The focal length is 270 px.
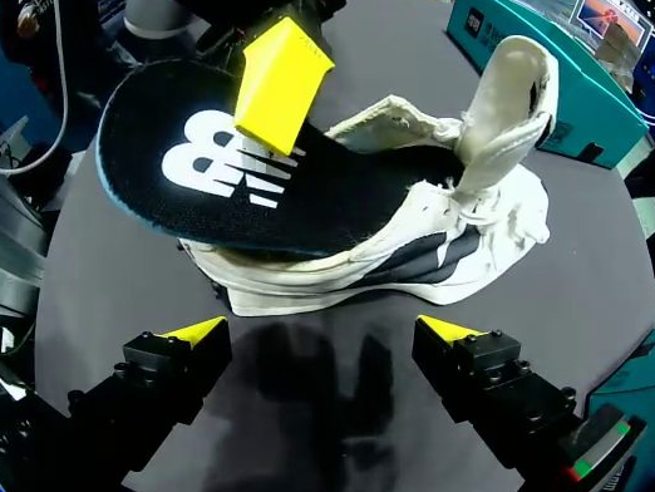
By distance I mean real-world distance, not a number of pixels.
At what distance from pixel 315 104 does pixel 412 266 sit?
22.5cm

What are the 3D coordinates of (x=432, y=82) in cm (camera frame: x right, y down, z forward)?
(15.1, -22.8, 30.4)

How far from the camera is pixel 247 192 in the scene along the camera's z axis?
79 millimetres

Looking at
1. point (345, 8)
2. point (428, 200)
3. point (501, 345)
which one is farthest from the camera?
point (345, 8)

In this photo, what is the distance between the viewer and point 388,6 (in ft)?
1.462

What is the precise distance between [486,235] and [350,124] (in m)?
0.106

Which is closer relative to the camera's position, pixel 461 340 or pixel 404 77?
pixel 461 340

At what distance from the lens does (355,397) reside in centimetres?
16.6

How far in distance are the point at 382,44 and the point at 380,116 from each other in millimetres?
355

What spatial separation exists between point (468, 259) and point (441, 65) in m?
0.354

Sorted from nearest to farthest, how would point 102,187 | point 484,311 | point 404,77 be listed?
point 484,311 → point 102,187 → point 404,77

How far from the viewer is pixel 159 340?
71 millimetres

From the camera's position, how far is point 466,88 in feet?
1.004

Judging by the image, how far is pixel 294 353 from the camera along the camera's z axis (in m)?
0.177

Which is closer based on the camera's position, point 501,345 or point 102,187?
point 501,345

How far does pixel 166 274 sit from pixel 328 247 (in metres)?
0.165

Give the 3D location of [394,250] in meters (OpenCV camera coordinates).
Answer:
(0.029, 0.002, 0.115)

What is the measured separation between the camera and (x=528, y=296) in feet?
0.633

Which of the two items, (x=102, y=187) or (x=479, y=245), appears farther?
(x=102, y=187)

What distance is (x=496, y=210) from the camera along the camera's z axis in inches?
5.13

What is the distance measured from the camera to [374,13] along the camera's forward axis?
416 mm

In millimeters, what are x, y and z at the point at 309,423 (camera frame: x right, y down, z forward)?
(-12, 126, 158)

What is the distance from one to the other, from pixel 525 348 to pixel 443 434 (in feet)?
0.339
